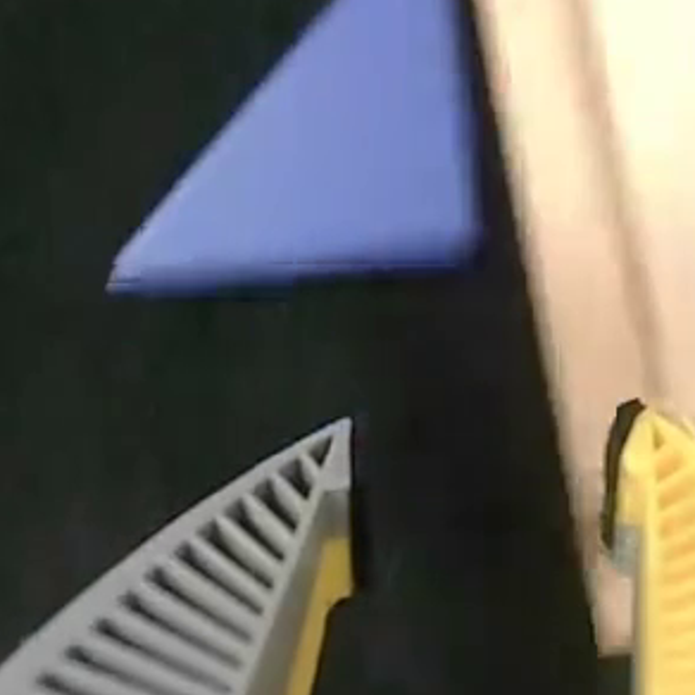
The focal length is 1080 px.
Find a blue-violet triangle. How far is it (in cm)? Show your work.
Position in the image: (339, 148)
Opposite edges: (267, 77), (475, 251)
Apparent size = sqrt((475 - 267)^2 + (251 - 77)^2) = 271 px
True size ≈ 3.4 cm
Depth = focal length * true size / apparent size = 1080 * 3.4 / 271 = 13.5 cm
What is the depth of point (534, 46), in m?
0.138
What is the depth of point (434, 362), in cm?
14.1
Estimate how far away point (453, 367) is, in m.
0.141
